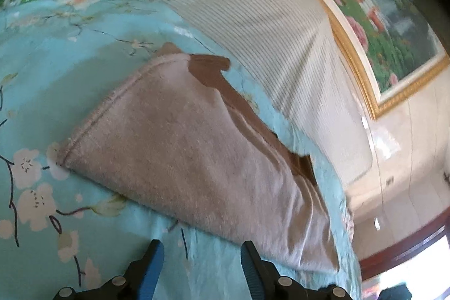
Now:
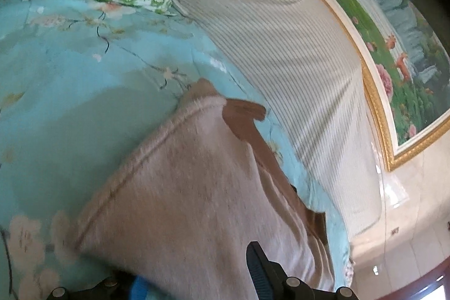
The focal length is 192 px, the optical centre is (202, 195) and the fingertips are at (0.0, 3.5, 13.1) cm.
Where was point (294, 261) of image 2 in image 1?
[276, 187]
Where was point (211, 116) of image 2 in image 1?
[176, 67]
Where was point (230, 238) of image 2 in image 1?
[201, 154]
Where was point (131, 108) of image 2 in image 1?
[106, 70]
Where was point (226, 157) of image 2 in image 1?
[192, 96]
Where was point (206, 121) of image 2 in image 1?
[171, 71]
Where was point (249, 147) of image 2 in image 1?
[217, 92]
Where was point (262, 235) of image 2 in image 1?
[234, 155]
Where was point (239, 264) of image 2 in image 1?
[214, 178]
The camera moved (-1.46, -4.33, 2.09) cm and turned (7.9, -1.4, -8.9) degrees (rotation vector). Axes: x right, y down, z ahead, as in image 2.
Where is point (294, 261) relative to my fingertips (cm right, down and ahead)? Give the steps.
In image 1: (276, 187)
Lens distortion: too large to triangulate
Depth by eye ≈ 22.1 cm
Right of the camera ≈ 12.1 cm
Down from the camera ≈ 8.8 cm
Offset = (right, down, depth) - fingertips = (12.1, 8.8, 22.1) - (0.0, 3.5, 13.1) = (12.1, 5.3, 9.0) cm
If I closed now, would that point be between the fingertips? no
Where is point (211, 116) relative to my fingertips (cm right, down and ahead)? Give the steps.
In image 1: (176, 67)
Lens distortion: too large to triangulate
Depth by eye ≈ 19.0 cm
Right of the camera ≈ 0.9 cm
Down from the camera ≈ -8.3 cm
Offset = (right, down, depth) - fingertips = (0.9, -8.3, 19.0) - (0.0, 3.5, 13.1) = (0.9, -11.8, 5.9) cm
If I closed now, would that point be between the fingertips? no
